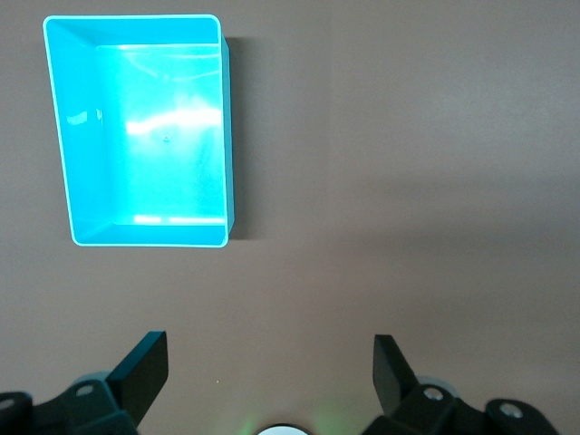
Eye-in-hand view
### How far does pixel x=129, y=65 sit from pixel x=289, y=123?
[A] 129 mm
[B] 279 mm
[B] 279 mm

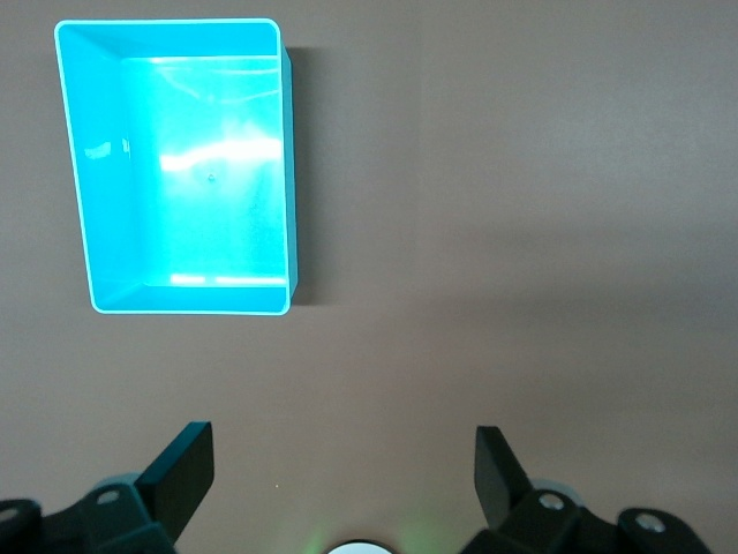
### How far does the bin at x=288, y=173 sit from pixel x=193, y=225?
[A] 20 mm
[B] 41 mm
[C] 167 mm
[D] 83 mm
[C] 167 mm

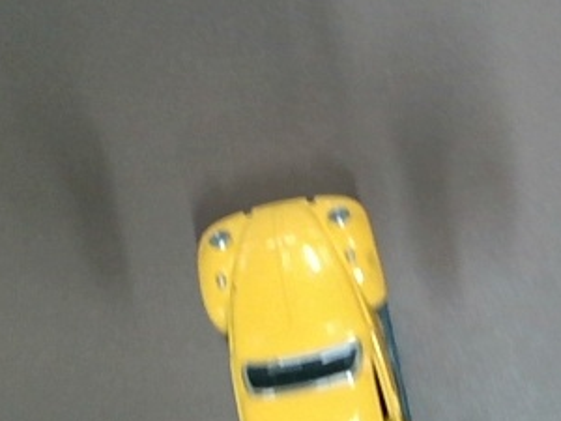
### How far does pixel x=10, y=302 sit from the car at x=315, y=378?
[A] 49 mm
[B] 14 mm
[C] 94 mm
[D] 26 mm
[C] 94 mm

